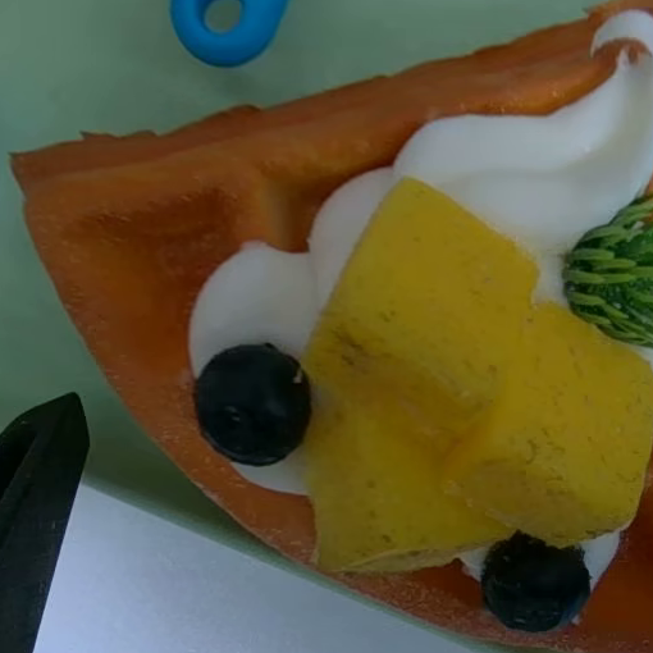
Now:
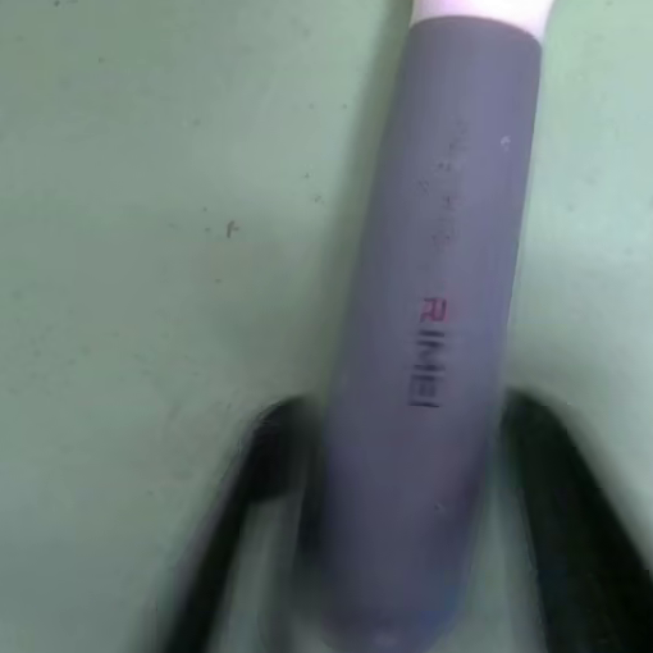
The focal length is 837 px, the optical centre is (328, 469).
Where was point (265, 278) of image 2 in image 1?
out of view
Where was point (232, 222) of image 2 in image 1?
out of view
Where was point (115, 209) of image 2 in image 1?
out of view
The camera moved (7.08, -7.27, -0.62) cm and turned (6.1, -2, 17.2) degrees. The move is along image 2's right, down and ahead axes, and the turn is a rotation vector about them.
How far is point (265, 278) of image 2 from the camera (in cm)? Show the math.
In image 1: out of view, so can't triangulate
Depth ≈ 12.5 cm
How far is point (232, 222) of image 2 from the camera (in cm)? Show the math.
In image 1: out of view, so can't triangulate
Depth ≈ 12.4 cm
